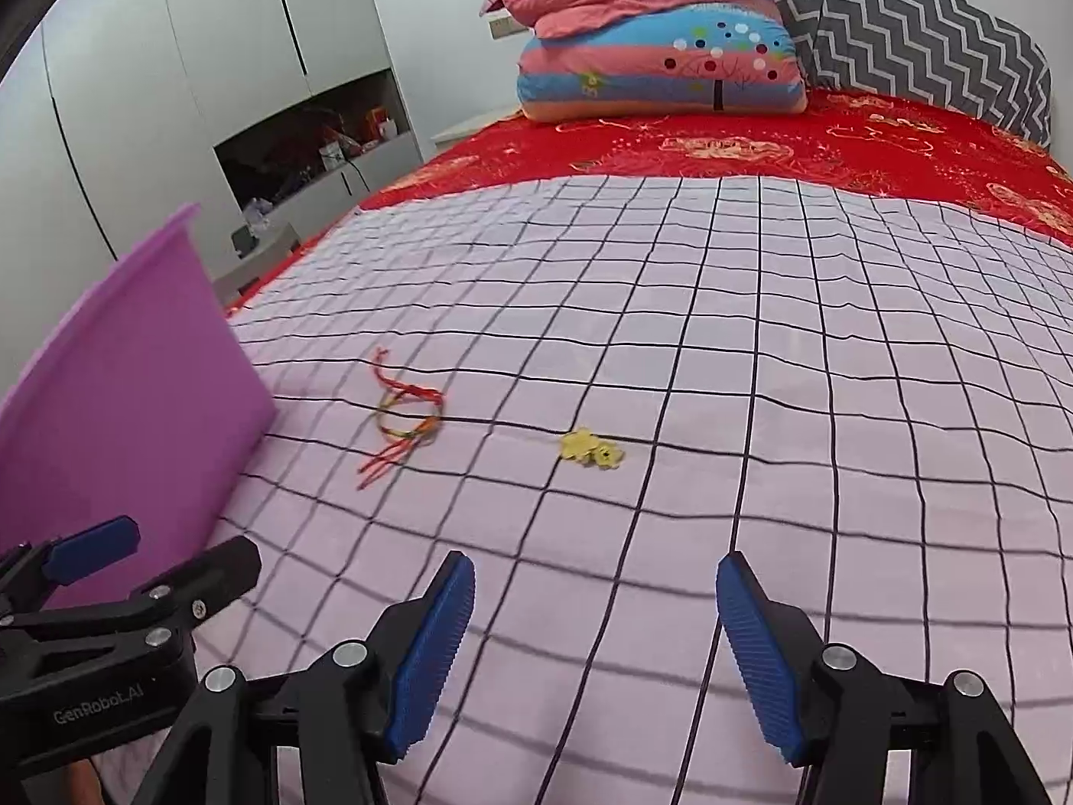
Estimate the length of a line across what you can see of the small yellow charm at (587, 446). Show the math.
Real span ≈ 3.4 cm
Edges: (561, 440), (622, 455)
Span in the image = √((622 − 561)² + (455 − 440)²) = 63 px
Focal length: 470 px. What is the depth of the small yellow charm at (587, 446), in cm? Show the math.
Depth = focal length × real span / span in the image = 470 × 3.4 / 63 = 25.4 cm
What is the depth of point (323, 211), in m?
1.51
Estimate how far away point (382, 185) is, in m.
1.75
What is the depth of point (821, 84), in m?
1.02
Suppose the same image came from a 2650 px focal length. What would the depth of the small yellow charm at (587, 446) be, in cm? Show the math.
Depth = focal length × real span / span in the image = 2650 × 3.4 / 63 = 143.0 cm
